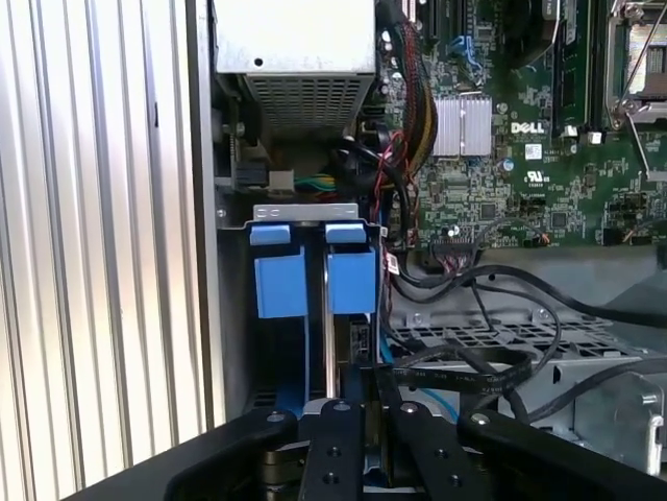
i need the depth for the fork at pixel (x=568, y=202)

No fork in view

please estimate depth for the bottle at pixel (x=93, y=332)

Can't see any bottle

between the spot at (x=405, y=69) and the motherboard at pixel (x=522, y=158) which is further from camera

The motherboard at pixel (x=522, y=158)

